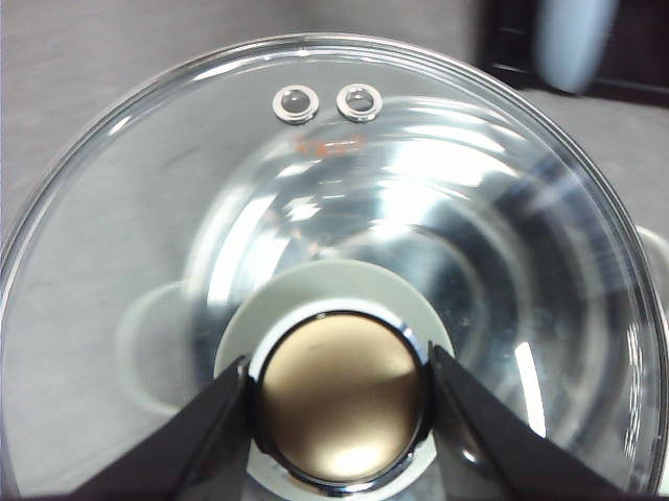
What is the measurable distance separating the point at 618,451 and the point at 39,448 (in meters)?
0.209

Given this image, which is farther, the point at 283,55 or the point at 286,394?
the point at 283,55

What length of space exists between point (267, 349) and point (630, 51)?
0.455 metres

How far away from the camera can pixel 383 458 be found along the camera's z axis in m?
0.075

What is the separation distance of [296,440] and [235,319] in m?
0.059

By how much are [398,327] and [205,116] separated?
0.385ft

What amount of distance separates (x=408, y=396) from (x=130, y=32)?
16.73 inches

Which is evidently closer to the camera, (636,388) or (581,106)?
(636,388)

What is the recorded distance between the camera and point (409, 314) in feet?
0.446

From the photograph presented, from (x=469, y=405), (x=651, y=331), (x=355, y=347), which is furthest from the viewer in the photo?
(x=651, y=331)

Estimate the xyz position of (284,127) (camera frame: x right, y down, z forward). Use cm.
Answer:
(-2.4, -4.7, 18.4)

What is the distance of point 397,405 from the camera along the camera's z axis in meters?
0.104

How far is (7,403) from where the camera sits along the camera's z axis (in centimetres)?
16.3

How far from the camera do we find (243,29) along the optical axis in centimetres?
41.5

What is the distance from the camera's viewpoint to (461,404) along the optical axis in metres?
0.089

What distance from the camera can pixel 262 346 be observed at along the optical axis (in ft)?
0.364

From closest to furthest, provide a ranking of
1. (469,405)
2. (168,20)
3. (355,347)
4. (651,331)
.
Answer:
(469,405) < (355,347) < (651,331) < (168,20)

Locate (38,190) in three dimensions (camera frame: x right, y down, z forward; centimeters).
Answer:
(-10.9, -2.1, 16.7)

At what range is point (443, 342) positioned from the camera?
0.484 ft

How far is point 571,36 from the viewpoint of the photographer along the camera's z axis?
0.300m

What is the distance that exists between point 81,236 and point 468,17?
0.379m

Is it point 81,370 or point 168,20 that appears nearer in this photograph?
point 81,370

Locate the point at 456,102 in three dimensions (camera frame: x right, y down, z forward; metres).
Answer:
(0.042, -0.057, 0.184)
